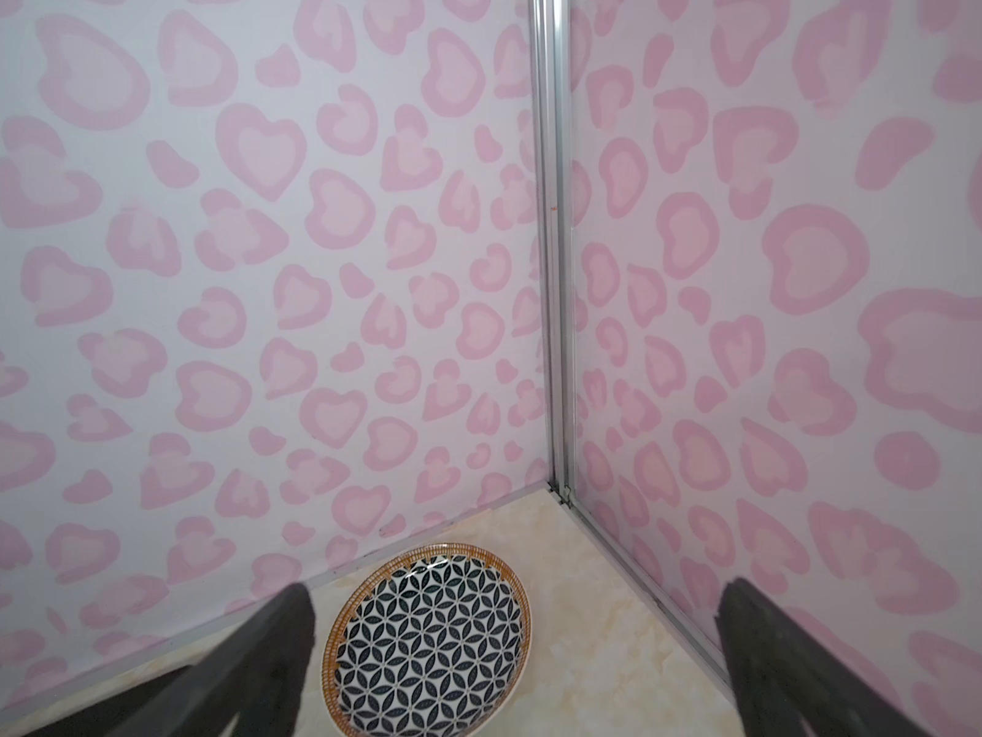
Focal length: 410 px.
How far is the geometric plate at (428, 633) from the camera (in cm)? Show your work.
True size ≈ 20.1 cm
Edge pixels: (328, 640), (531, 640)
Size in the image = 531 − 328 = 203 px
Depth = focal length × true size ÷ size in the image = 410 × 20.1 ÷ 203 = 40.6 cm
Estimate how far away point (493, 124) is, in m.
0.472
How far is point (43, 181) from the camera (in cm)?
33.1
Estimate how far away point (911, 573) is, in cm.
27.7
